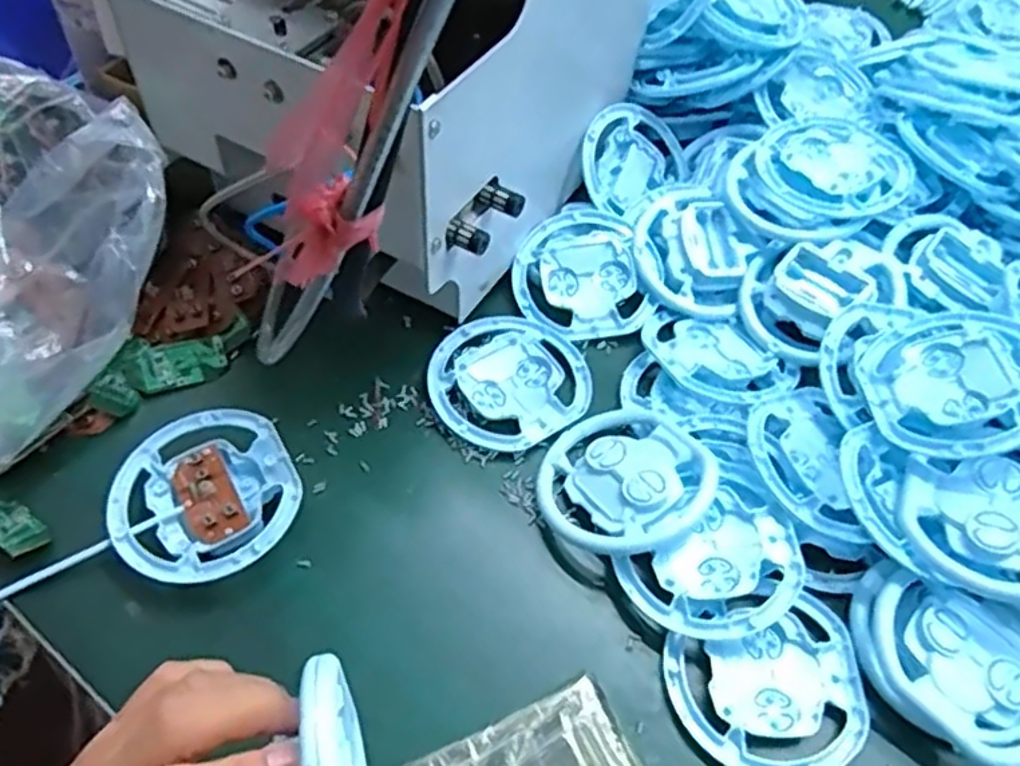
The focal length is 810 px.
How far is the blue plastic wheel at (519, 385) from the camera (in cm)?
54.0
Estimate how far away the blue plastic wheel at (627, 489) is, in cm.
48.5
